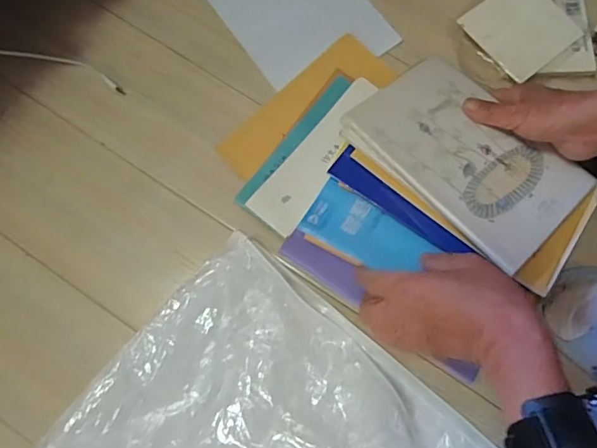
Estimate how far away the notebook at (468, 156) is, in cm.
47.2
